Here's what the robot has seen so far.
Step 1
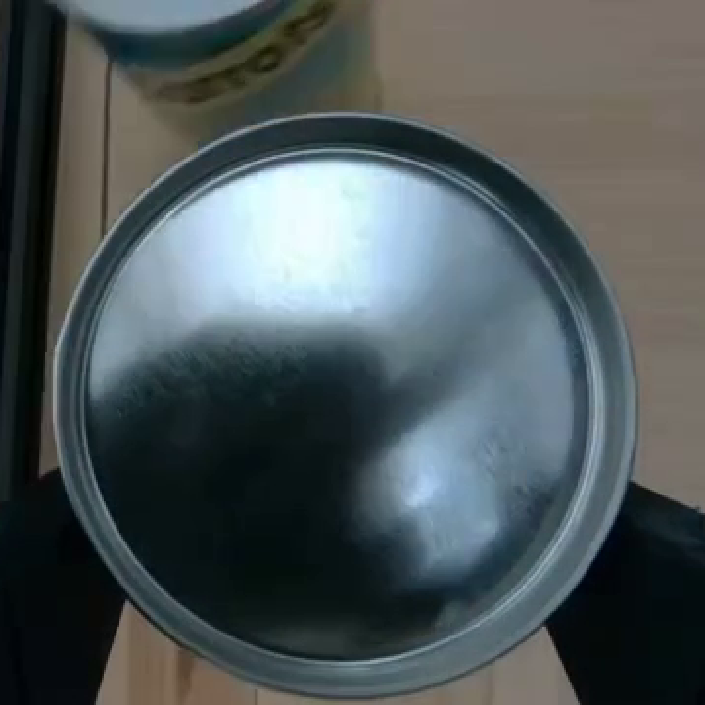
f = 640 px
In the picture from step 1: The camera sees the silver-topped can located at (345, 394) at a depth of 77 mm.
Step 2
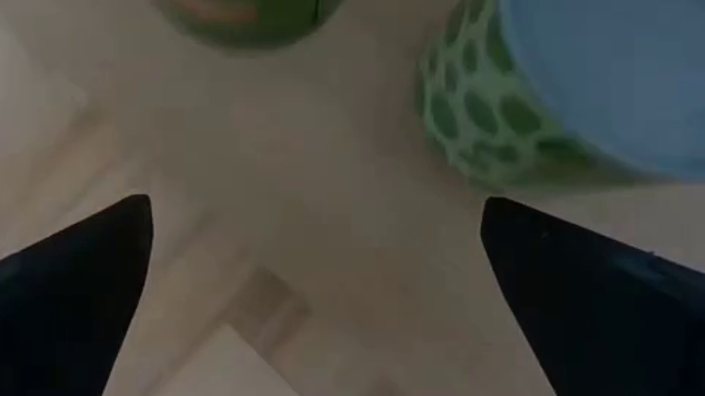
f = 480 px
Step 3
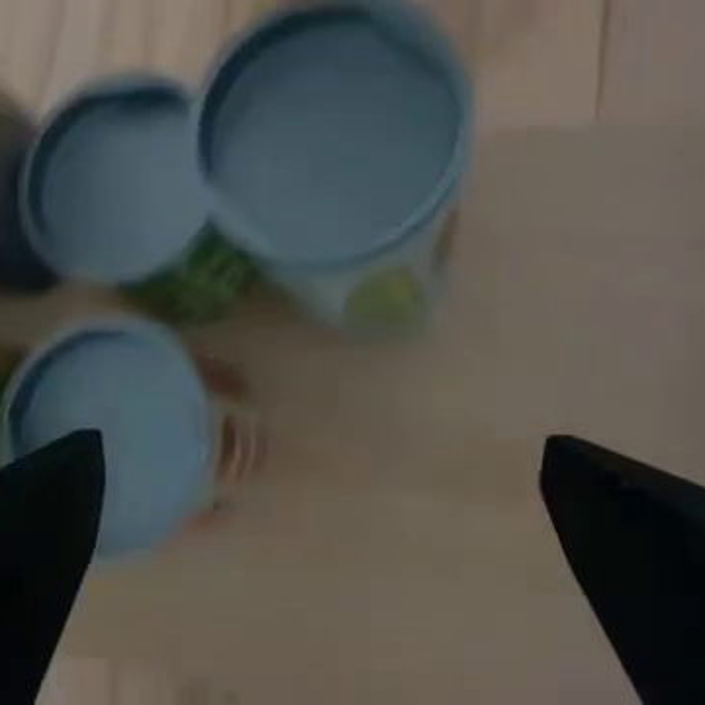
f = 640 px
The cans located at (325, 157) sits 75 mm from the gripper's fingertips.
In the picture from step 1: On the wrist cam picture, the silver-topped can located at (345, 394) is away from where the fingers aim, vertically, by 25 mm up.
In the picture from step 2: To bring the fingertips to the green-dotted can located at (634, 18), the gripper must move 58 mm to the right, 46 mm up and 2 mm back.
